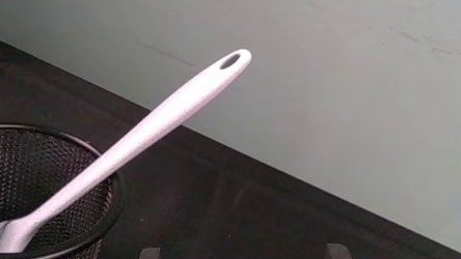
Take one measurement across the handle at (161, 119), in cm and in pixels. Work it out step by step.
Physical span ≈ 12.9 cm
Edges: (30, 220), (250, 52)
Span in pixels = √((250 - 30)² + (220 - 52)²) = 277 px
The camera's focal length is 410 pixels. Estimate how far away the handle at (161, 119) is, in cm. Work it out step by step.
Depth = focal length · physical span / span in pixels = 410 · 12.9 / 277 = 19.1 cm
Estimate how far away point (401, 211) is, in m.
0.749
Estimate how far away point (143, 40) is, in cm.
77.6
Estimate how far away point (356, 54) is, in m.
0.669
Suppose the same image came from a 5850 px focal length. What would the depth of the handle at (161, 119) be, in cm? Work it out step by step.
Depth = focal length · physical span / span in pixels = 5850 · 12.9 / 277 = 272.4 cm
